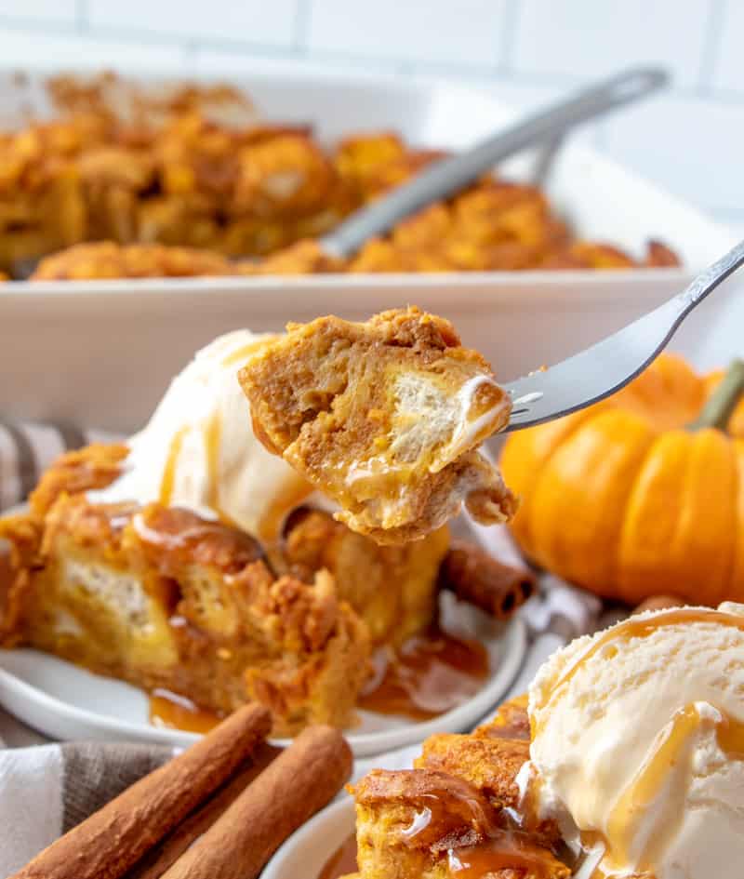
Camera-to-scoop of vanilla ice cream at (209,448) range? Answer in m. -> 0.43 m
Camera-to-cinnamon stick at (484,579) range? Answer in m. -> 0.46 m
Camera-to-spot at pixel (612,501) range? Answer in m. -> 0.48 m
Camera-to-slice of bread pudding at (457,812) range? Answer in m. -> 0.33 m
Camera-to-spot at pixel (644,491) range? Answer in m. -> 0.47 m
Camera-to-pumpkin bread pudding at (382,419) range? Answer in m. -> 0.33 m
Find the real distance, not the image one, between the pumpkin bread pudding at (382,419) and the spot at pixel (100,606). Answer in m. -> 0.13 m
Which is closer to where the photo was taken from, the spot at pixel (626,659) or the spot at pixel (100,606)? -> the spot at pixel (626,659)
